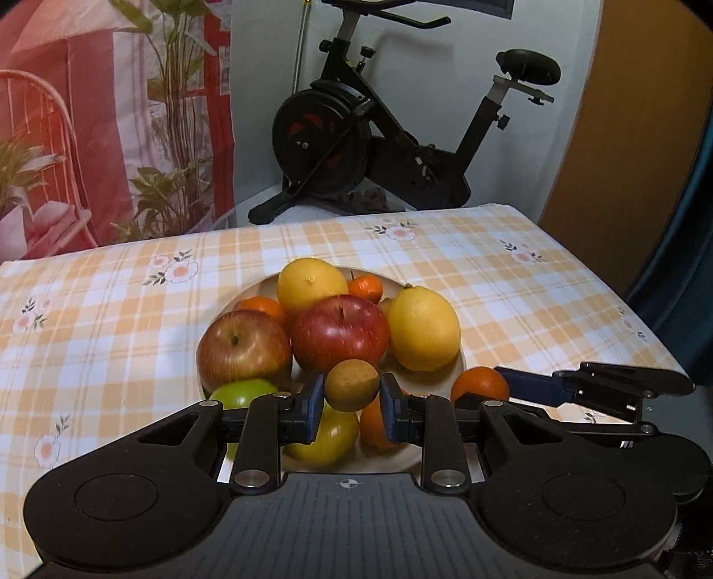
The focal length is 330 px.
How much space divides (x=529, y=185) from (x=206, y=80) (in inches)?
48.05

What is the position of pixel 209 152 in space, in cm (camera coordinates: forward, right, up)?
(78.9, -38.1, 40.6)

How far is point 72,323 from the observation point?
25.5 cm

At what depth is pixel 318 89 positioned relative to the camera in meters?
1.083

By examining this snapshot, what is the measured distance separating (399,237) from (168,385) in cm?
31.2

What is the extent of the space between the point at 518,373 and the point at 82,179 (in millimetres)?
731

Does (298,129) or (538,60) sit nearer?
(538,60)

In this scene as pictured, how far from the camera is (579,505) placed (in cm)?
4.3

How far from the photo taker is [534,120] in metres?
1.002

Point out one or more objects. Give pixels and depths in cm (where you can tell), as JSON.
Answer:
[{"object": "orange-and-white checked cloth", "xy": [513, 285], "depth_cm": 36.1}, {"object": "exercise bike", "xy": [383, 134], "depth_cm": 109.8}, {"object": "pale plate", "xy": [458, 364]}, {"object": "small brown-green round fruit", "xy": [351, 385], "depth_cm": 13.7}]

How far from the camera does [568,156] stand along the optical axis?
1.944 ft

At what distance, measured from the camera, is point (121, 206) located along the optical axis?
0.585 meters

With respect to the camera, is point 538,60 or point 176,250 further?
point 538,60

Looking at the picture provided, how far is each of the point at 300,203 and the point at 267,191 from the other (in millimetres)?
215

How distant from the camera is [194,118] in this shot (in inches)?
26.98

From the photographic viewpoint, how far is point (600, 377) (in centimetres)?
16.1

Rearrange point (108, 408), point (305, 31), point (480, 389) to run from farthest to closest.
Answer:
point (305, 31) > point (108, 408) > point (480, 389)

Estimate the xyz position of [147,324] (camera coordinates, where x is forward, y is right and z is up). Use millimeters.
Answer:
(270, -188, -21)
